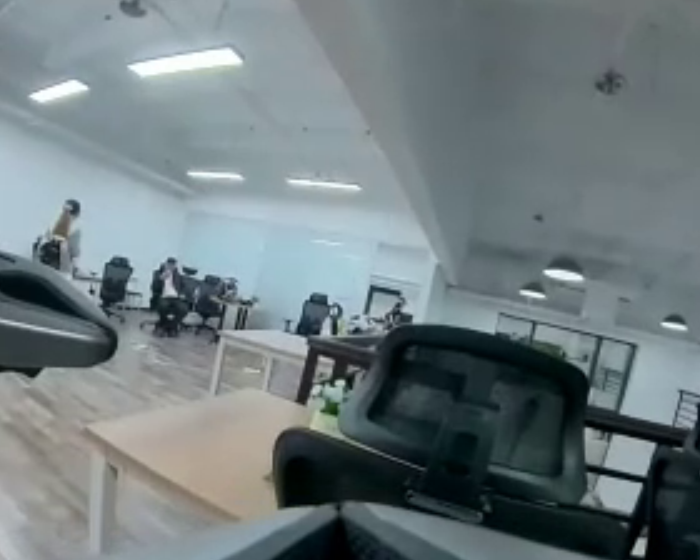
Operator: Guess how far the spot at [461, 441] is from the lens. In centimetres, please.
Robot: About 40.2 cm
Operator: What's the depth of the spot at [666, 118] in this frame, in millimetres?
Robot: About 2547 mm
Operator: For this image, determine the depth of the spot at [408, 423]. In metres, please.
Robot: About 0.510 m
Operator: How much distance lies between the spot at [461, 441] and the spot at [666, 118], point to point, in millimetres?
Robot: About 3698 mm
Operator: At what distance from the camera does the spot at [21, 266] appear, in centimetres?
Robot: About 21.6 cm
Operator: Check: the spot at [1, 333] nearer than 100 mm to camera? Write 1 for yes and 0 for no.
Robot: 0
